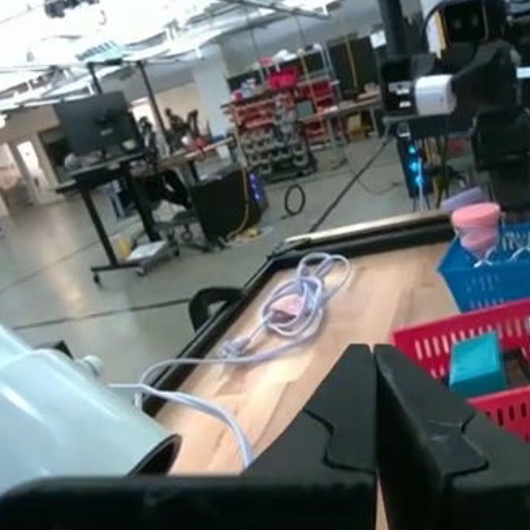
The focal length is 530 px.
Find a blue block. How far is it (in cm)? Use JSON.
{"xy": [477, 363], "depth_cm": 35.0}
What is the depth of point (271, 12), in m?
4.767
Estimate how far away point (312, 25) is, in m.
4.851
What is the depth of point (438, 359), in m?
0.404
